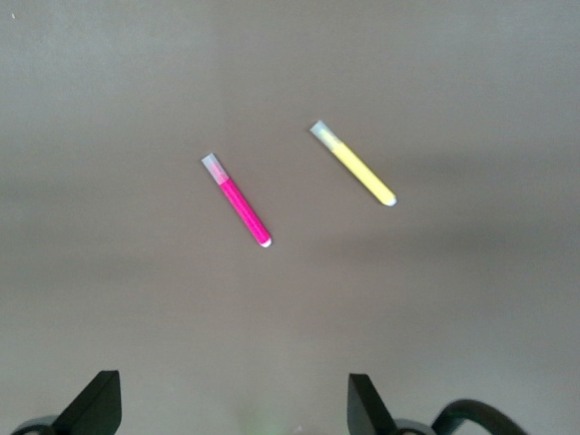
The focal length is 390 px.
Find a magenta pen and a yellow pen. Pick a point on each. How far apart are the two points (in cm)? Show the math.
Magenta pen: pixel (231, 190), depth ~ 46.1 cm
Yellow pen: pixel (321, 130), depth ~ 43.0 cm
Gap in the image plane ~ 12.1 cm
Depth gap = 46.1 - 43.0 = 3.1 cm
Distance = sqrt(gap in the image plane**2 + depth gap**2) = sqrt(12.1**2 + 3.1**2) = 12.5 cm
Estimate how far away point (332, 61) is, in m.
0.408
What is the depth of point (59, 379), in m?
0.593
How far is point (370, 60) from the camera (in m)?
0.406
